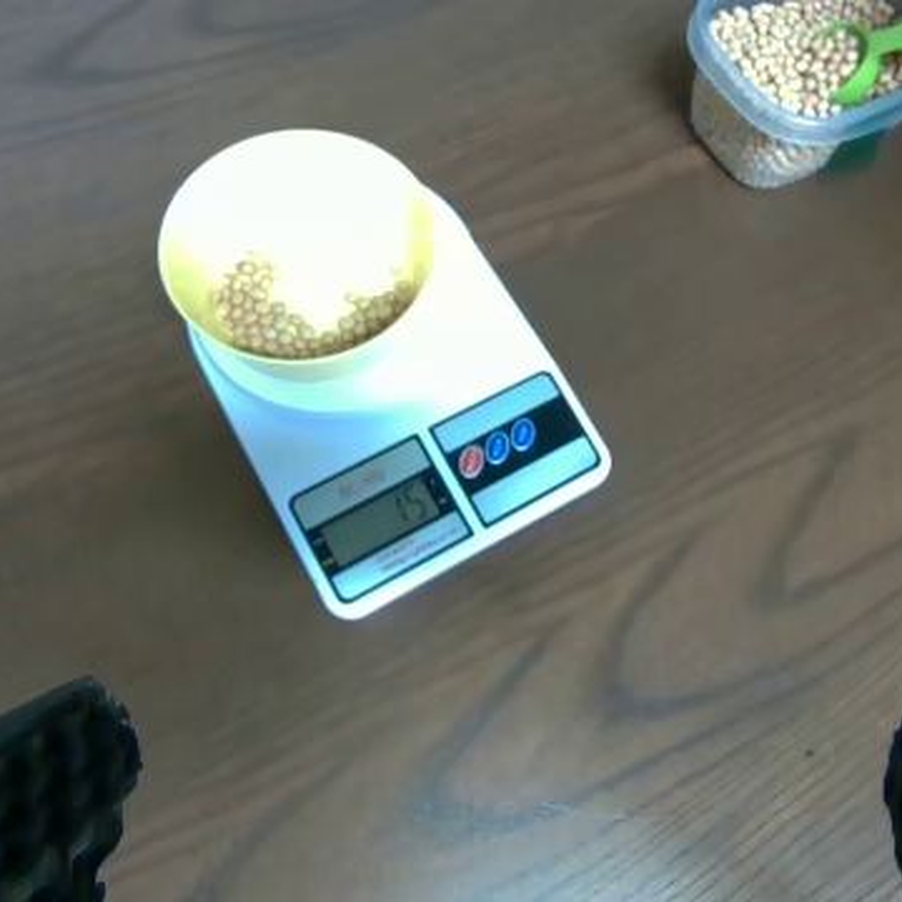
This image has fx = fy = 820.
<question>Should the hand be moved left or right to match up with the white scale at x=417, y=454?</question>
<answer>left</answer>
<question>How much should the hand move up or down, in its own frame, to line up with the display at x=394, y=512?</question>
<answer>down by 0.118 m</answer>
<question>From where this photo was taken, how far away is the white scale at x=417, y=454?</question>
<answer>roughly 0.383 m</answer>
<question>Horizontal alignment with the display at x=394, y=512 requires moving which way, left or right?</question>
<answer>left</answer>
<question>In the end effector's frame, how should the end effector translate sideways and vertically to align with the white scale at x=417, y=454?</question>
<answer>left by 0.048 m and down by 0.098 m</answer>
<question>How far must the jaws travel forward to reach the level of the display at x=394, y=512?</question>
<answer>roughly 0.253 m</answer>
